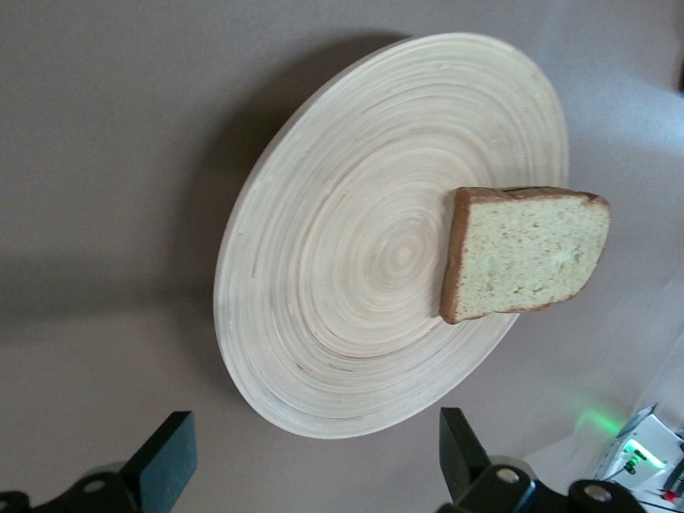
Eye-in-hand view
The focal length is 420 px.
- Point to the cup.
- not in the image
- Measure point (637, 424) to the plate @ (353, 246), straight line. No need to be exact.
- about 44 inches
